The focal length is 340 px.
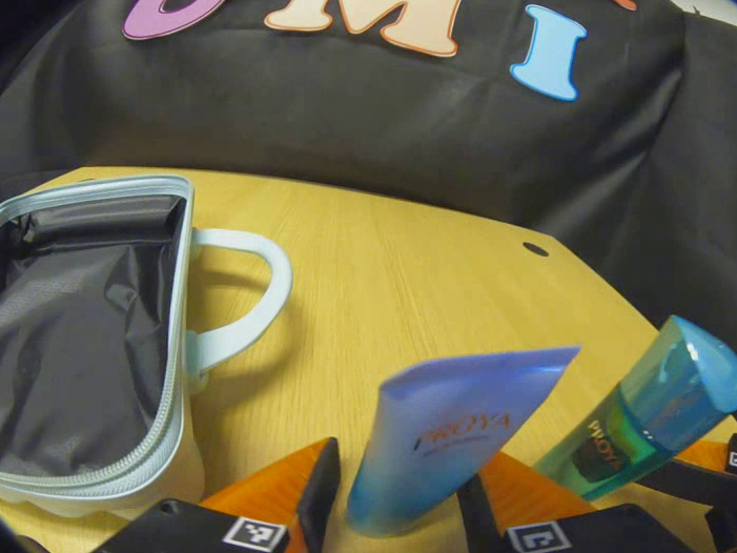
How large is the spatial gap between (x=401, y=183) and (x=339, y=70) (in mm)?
273

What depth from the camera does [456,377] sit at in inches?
2.42

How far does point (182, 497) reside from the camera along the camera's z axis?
0.087 meters

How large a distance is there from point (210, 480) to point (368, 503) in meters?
0.083

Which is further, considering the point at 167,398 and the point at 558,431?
the point at 558,431

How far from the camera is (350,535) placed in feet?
0.353

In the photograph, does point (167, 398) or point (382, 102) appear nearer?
point (167, 398)

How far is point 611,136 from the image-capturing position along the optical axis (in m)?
0.566

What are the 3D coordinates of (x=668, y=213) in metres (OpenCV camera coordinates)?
(0.672, -0.187, 0.529)

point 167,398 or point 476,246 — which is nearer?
point 167,398

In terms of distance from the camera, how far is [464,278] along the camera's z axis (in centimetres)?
38.1

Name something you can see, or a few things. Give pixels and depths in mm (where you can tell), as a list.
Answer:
- wooden table (405, 266): 374 mm
- blue tube (448, 435): 66 mm
- small white suitcase (69, 341)

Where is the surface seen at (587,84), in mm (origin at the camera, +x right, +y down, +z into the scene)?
(446, -491, 497)

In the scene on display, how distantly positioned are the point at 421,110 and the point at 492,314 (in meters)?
0.446

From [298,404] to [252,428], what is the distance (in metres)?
0.033

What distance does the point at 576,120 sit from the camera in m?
0.544

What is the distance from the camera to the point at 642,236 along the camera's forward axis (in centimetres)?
60.4

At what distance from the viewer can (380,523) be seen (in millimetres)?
97
